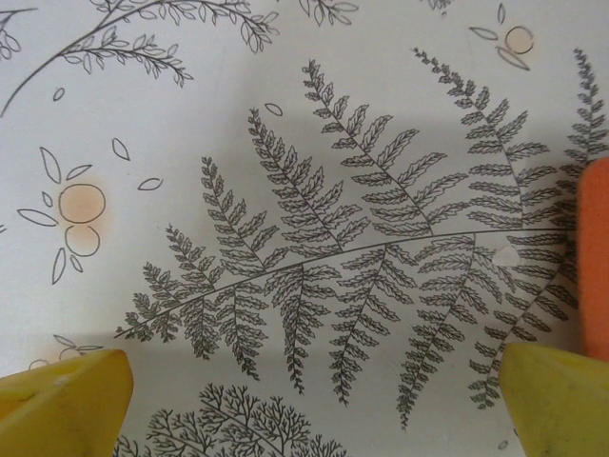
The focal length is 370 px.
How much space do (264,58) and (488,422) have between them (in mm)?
118

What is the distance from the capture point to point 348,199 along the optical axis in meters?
0.100

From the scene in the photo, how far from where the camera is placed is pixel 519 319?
102 mm

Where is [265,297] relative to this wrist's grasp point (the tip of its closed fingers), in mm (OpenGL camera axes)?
(-13, 16, -8)

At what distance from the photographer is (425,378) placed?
0.102 metres

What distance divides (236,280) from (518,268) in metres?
0.077

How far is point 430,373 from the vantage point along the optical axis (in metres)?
0.102

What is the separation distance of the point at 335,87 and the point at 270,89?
0.017 m

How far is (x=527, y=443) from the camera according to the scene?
0.275ft

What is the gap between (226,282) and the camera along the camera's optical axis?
101 millimetres

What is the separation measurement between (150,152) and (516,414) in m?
0.114

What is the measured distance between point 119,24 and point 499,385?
0.139 metres

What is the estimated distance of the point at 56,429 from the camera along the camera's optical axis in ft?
0.227

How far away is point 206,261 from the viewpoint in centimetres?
10.1

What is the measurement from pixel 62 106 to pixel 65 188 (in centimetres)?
2.2

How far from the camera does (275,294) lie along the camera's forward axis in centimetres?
10.1

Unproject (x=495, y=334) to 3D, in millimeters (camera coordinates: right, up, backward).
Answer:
(52, -29, -102)

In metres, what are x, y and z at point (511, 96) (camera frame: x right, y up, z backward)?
(0.055, 0.036, -0.099)

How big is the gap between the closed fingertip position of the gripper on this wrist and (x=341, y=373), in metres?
0.013

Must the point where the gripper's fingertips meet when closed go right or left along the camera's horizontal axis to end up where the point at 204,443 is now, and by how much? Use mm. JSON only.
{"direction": "left", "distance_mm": 31}

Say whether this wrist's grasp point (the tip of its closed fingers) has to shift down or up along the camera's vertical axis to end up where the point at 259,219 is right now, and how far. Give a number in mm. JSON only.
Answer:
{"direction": "up", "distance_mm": 37}

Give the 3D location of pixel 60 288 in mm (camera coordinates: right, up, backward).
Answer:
(-68, -16, -101)
